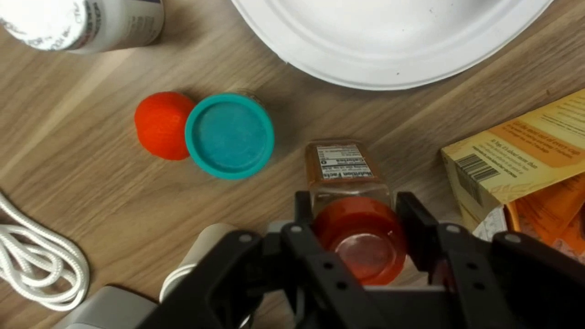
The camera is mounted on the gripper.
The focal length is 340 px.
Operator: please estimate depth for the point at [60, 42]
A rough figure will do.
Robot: The point at [60, 42] is at a depth of 14 centimeters.
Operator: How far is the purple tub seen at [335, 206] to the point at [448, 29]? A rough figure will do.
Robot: I can't see the purple tub here.
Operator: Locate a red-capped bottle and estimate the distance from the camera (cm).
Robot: [354, 208], 14 centimeters
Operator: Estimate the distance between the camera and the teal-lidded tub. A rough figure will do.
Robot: The camera's distance to the teal-lidded tub comes out to 19 centimeters.
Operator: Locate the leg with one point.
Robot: I don't see the leg anywhere in the frame.
